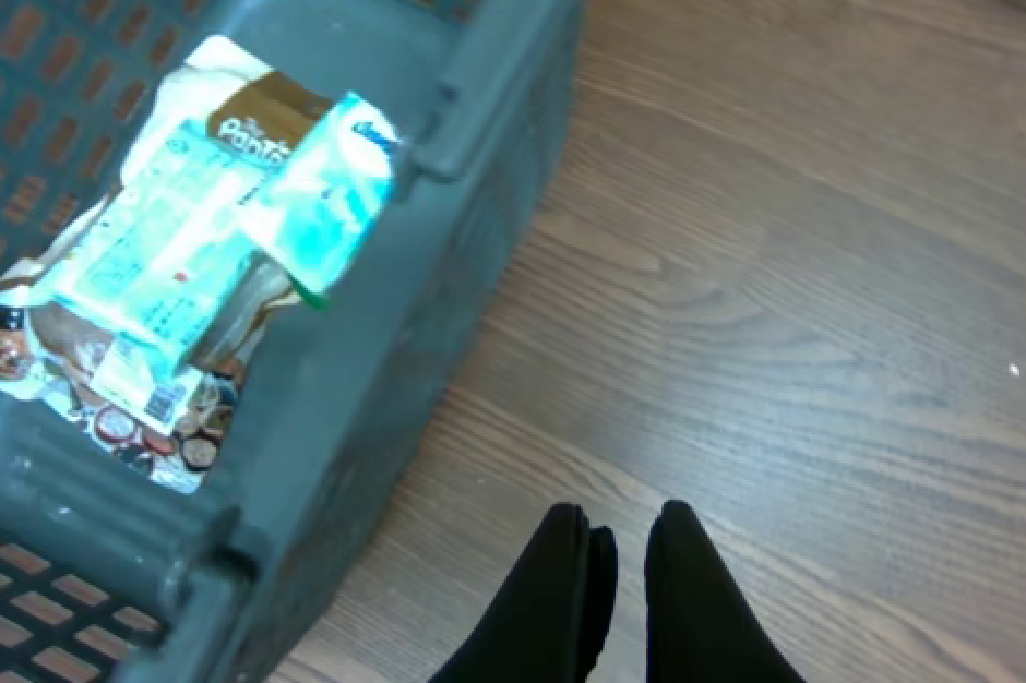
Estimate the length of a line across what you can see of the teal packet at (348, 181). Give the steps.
Physical size: about 7.2 cm
Endpoints: (276, 260), (394, 131)
Apparent size = sqrt((394 - 276)^2 + (260 - 131)^2) = 175 px
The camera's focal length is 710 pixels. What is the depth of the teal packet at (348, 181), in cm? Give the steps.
Depth = focal length * physical size / apparent size = 710 * 7.2 / 175 = 29.2 cm
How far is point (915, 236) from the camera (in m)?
0.433
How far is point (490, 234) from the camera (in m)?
0.296
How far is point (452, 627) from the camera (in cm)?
39.8
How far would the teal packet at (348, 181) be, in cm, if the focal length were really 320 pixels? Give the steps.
Depth = focal length * physical size / apparent size = 320 * 7.2 / 175 = 13.2 cm
